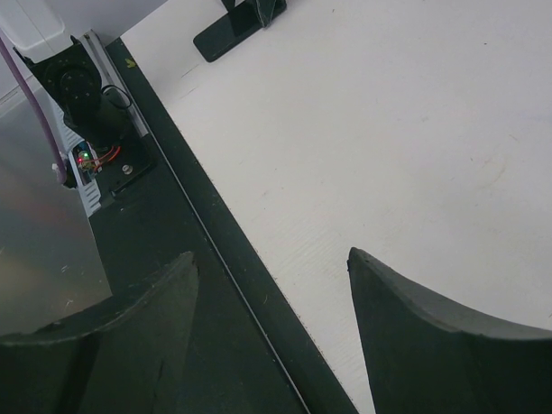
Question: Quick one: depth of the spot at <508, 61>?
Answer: It's 36.9 centimeters away.

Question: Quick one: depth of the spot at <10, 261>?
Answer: It's 47.7 centimeters away.

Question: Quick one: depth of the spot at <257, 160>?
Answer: It's 41.9 centimeters away.

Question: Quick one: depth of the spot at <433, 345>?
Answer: It's 6.9 centimeters away.

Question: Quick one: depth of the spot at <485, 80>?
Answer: It's 36.8 centimeters away.

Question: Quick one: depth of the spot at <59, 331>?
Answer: It's 7.1 centimeters away.

